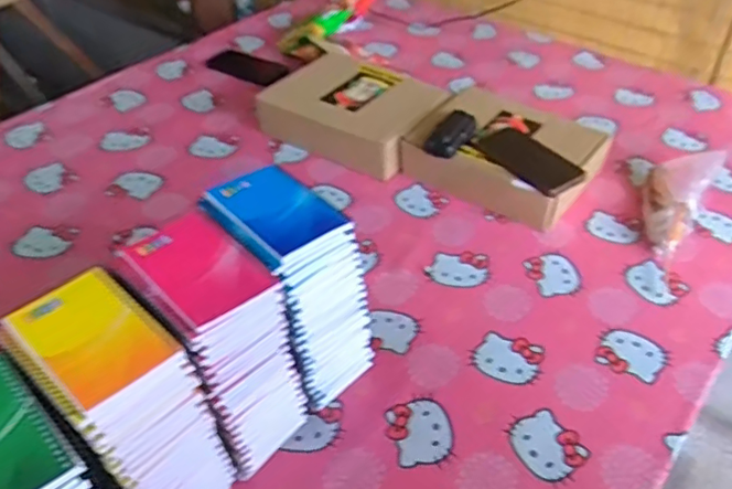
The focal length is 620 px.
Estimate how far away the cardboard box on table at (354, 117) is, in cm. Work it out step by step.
Endpoints: (255, 107), (449, 92)
Physical size ≈ 33.4 cm
Size in pixels = √((449 - 255)² + (107 - 92)²) = 195 px
Distance from the camera = focal length · physical size / size in pixels = 620 · 33.4 / 195 = 106.2 cm
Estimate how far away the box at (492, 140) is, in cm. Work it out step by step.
Endpoints: (420, 123), (585, 187)
Physical size ≈ 27.6 cm
Size in pixels = √((585 - 420)² + (187 - 123)²) = 177 px
Distance from the camera = focal length · physical size / size in pixels = 620 · 27.6 / 177 = 96.7 cm
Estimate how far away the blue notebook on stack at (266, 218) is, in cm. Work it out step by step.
Endpoints: (199, 203), (352, 227)
Physical size ≈ 14.8 cm
Size in pixels = √((352 - 199)² + (227 - 203)²) = 155 px
Distance from the camera = focal length · physical size / size in pixels = 620 · 14.8 / 155 = 59.2 cm
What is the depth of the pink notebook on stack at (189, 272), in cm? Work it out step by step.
Endpoints: (118, 252), (281, 295)
Physical size ≈ 14.5 cm
Size in pixels = √((281 - 118)² + (295 - 252)²) = 169 px
Distance from the camera = focal length · physical size / size in pixels = 620 · 14.5 / 169 = 53.2 cm
